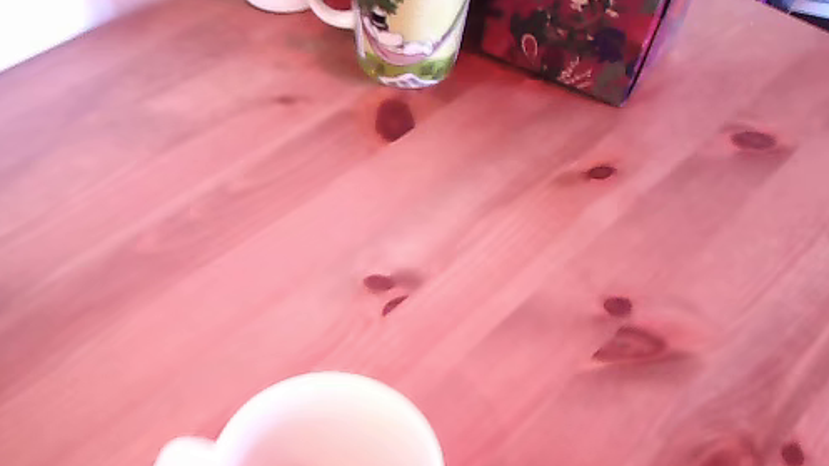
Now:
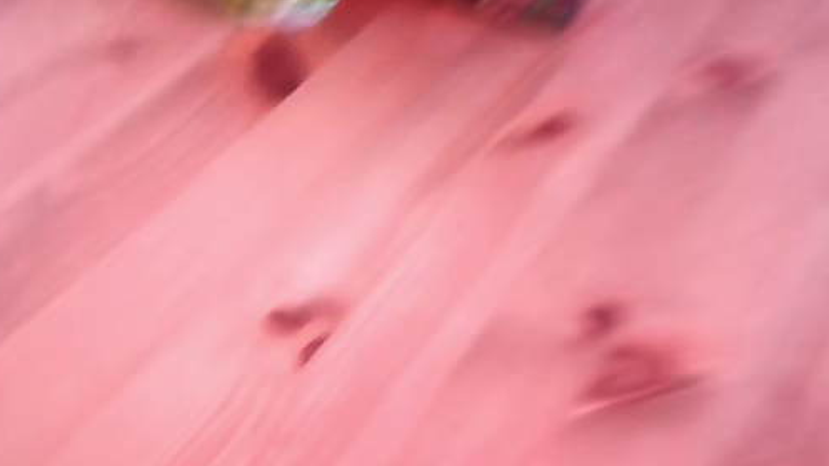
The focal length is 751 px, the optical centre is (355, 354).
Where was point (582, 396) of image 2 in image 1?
[596, 356]
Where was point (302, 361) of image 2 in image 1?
[386, 311]
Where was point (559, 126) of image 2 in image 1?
[606, 170]
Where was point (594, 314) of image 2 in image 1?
[614, 302]
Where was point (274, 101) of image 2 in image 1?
[390, 139]
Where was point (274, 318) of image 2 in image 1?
[369, 281]
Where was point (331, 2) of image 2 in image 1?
[441, 75]
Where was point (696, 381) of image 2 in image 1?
[689, 356]
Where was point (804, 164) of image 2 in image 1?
[808, 213]
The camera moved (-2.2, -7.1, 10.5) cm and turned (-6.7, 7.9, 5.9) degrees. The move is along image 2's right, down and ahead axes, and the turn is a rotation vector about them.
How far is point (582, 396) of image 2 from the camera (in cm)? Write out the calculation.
Same point in image 1: (596, 356)
Lens distortion: small
Without the rotation = (596, 356) rotated by (6.7, -7.9, -5.9) degrees = (482, 250)
Shift in y = 250 - 396 = -146 px
Pixels from centre = 250 - 354 = -104 px
Depth = (focal length * move down - pixels from centre * move ahead) / shift = (751 * (-7.1) - (-104) * 10.5) / (-146) = (-5332.1 - (-1092)) / (-146) = -4240.1 / (-146) = 29.0 cm
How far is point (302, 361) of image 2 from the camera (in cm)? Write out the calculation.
Same point in image 1: (386, 311)
Lens distortion: small
Without the rotation = (386, 311) rotated by (6.7, -7.9, -5.9) degrees = (273, 224)
Shift in y = 224 - 361 = -137 px
Pixels from centre = 224 - 354 = -130 px
Depth = (focal length * move down - pixels from centre * move ahead) / shift = (751 * (-7.1) - (-130) * 10.5) / (-137) = (-5332.1 - (-1365)) / (-137) = -3967.1 / (-137) = 29.0 cm
